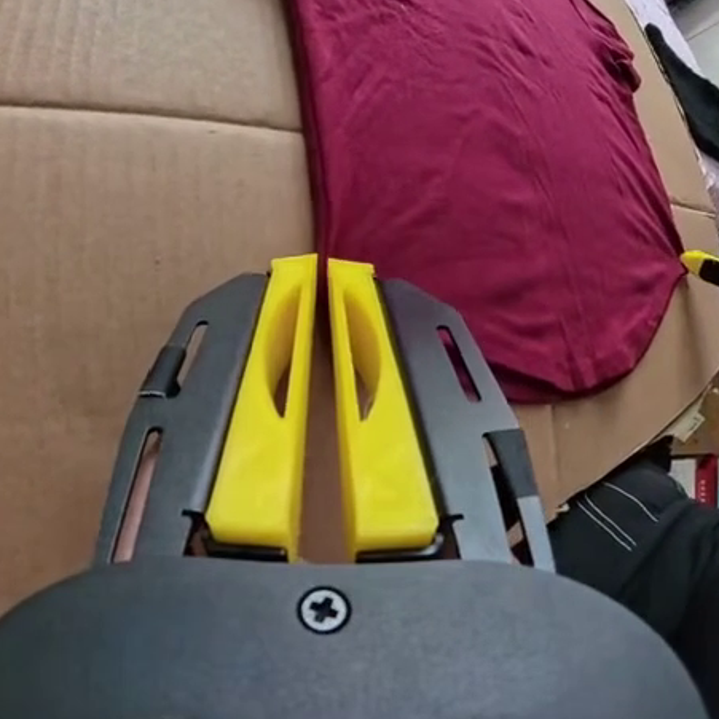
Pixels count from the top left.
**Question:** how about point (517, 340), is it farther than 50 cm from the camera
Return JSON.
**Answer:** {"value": false}

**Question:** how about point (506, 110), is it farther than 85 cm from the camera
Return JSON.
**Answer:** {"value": false}

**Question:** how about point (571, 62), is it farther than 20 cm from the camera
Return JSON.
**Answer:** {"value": true}

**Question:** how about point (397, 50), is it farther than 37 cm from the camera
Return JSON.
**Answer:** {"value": false}

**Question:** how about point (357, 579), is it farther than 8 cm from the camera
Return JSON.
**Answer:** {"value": false}

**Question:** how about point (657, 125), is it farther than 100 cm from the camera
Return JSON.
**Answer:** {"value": false}

